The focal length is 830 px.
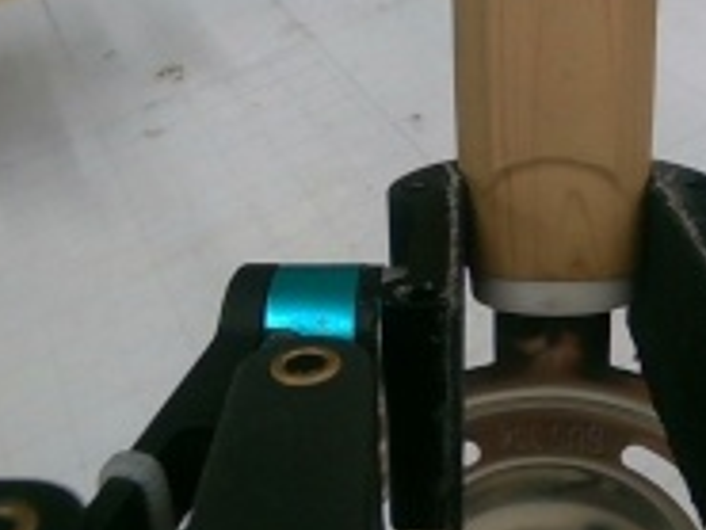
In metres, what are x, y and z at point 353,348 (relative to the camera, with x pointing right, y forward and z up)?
(0.000, 0.070, -0.007)

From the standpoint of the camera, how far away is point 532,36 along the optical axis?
9.2 centimetres

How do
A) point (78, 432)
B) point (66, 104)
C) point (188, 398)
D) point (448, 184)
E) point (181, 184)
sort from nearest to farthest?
point (188, 398) < point (448, 184) < point (78, 432) < point (181, 184) < point (66, 104)

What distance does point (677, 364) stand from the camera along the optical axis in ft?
0.28

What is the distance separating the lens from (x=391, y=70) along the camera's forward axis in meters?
0.44

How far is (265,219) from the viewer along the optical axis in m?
0.37

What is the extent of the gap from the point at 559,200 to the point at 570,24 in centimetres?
2.1

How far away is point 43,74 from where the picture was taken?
1.664 ft

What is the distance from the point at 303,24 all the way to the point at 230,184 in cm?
14.3

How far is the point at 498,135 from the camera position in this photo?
96 millimetres

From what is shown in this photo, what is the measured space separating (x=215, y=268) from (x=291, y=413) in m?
0.30

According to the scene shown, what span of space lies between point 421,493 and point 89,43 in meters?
0.50

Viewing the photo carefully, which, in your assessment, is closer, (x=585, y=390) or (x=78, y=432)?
(x=585, y=390)

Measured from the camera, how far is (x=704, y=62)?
38.5 cm

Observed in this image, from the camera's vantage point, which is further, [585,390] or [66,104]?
[66,104]

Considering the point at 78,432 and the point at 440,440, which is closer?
the point at 440,440

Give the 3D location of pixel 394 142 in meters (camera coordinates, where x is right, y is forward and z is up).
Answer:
(0.021, 0.392, 0.058)

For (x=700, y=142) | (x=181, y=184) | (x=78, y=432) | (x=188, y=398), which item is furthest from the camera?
(x=181, y=184)

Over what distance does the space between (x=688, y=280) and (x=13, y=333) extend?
325 millimetres

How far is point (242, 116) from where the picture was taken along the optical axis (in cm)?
43.6

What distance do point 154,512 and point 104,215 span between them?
1.145 ft

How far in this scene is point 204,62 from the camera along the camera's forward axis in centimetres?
48.1

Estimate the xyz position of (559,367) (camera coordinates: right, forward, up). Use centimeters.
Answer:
(2.5, 10.0, -1.3)
